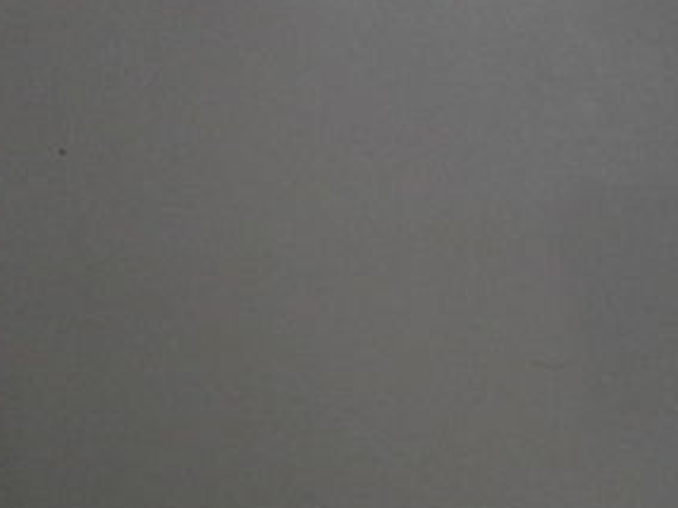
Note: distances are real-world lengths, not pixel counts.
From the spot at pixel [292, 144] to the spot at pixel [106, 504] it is 0.120 m.
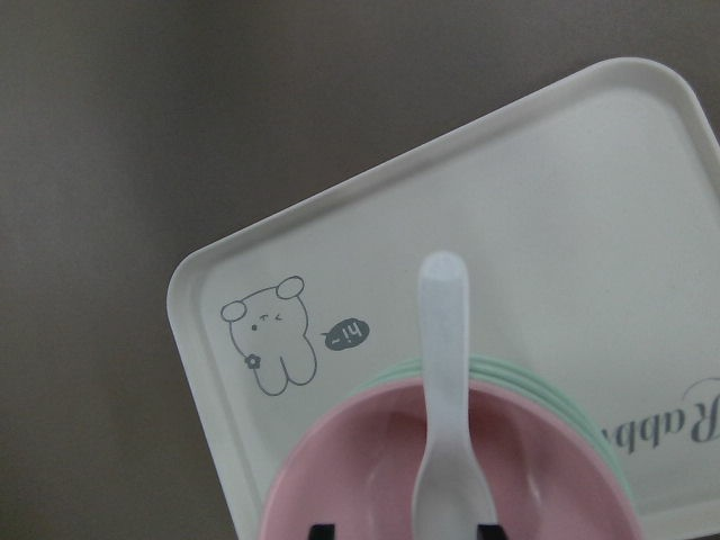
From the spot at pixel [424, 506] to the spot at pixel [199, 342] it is 0.170 m.
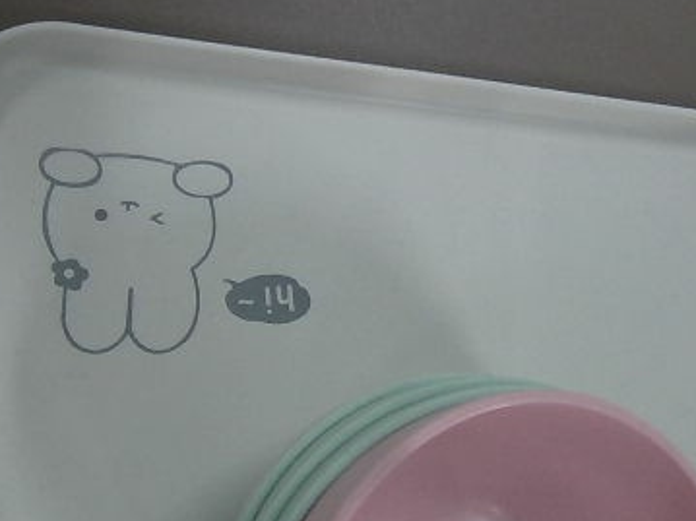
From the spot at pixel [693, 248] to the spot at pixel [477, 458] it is 0.144 m.
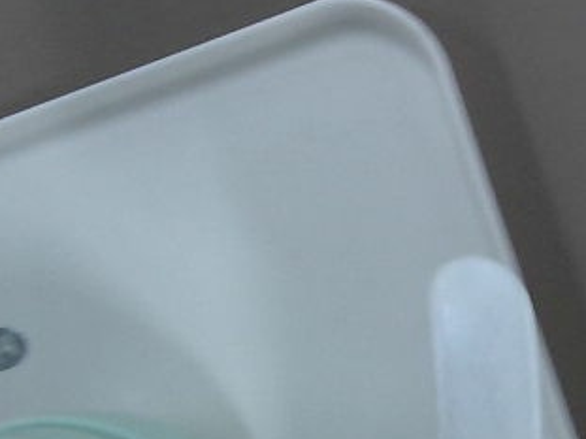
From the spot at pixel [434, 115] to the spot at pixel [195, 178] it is 0.089 m.
